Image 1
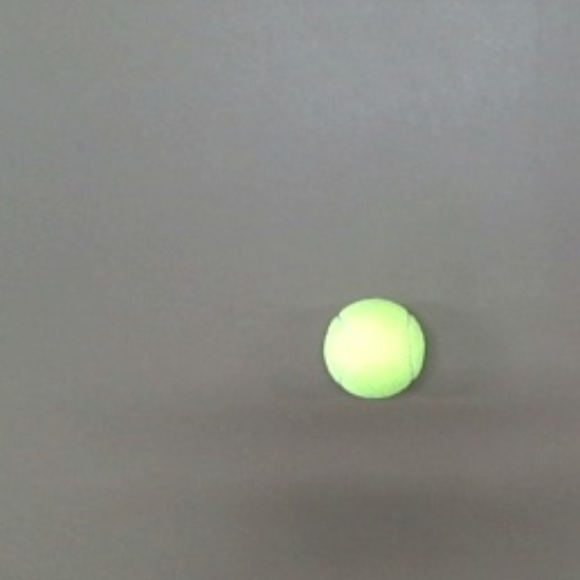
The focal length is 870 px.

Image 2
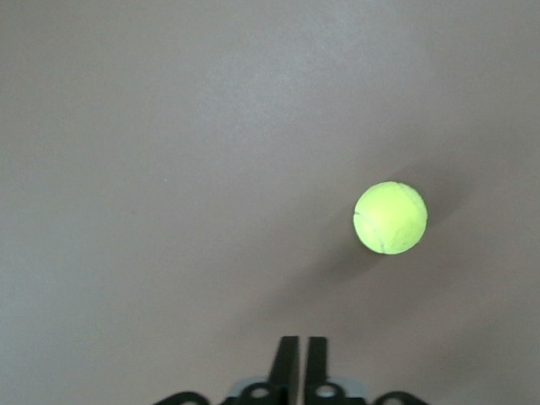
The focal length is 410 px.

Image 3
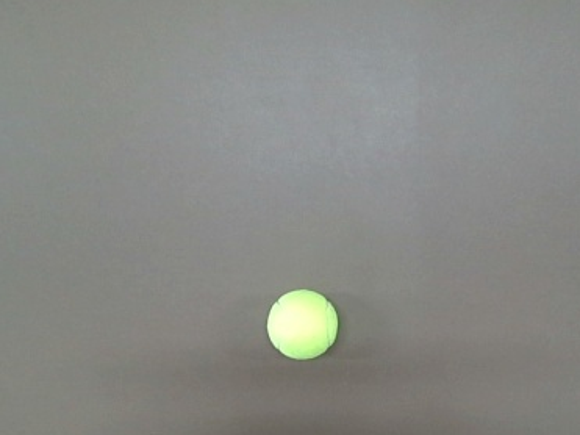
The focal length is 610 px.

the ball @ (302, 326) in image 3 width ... 6.7 centimeters.
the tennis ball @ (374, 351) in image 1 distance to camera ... 56.2 centimeters.
